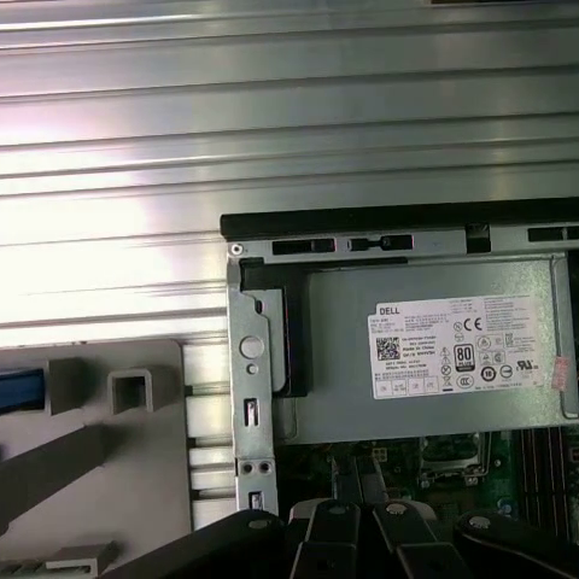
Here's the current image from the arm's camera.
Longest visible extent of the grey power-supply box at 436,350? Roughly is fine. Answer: 12 cm
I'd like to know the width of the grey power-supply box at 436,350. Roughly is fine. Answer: 8 cm
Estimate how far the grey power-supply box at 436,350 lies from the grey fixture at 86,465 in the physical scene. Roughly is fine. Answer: 27 cm
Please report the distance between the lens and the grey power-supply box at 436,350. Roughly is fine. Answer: 21 cm
